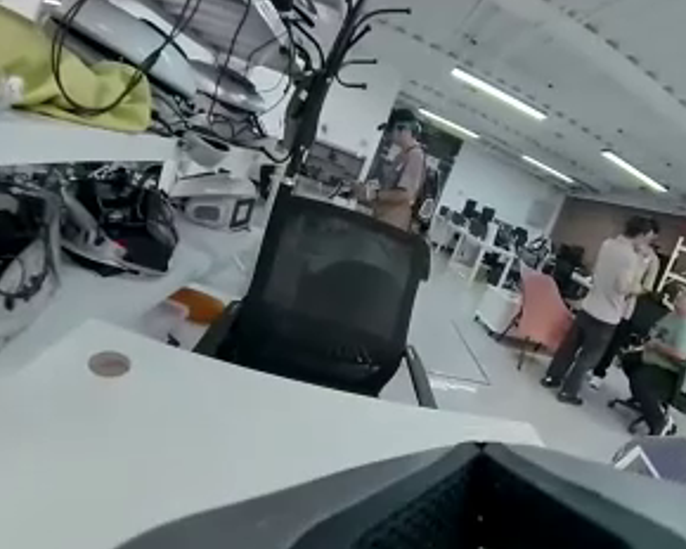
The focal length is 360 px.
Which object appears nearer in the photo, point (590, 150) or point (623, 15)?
point (623, 15)

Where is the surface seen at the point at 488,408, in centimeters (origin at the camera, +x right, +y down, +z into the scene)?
(90.2, 89.3, 211.8)

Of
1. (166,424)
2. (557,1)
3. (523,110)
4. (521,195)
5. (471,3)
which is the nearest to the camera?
(166,424)

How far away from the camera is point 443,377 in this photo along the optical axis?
238.8 centimetres

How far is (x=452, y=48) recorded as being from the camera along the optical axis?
3579mm

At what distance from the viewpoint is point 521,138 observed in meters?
3.914

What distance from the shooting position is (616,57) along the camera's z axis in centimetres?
200.8

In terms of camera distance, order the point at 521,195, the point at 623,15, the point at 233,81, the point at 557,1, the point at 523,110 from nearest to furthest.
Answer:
the point at 233,81, the point at 623,15, the point at 557,1, the point at 523,110, the point at 521,195

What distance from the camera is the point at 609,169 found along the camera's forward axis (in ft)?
11.660

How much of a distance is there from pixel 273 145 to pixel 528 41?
273.7 centimetres

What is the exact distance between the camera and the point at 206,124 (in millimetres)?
997

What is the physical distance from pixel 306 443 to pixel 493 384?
92.36 inches

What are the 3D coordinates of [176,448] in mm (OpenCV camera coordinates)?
(-201, 195, 403)

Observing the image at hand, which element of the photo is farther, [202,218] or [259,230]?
[259,230]

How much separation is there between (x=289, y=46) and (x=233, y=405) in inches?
43.48

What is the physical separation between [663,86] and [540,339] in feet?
8.410

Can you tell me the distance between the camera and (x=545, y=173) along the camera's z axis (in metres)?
4.100

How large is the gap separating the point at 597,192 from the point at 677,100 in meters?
1.956

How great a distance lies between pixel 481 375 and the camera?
99.17 inches

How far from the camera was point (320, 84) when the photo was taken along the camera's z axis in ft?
3.865

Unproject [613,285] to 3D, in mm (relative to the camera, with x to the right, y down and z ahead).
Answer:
(1863, 85, 2014)

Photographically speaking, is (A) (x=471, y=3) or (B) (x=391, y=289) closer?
(B) (x=391, y=289)

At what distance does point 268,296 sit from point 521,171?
4247 millimetres
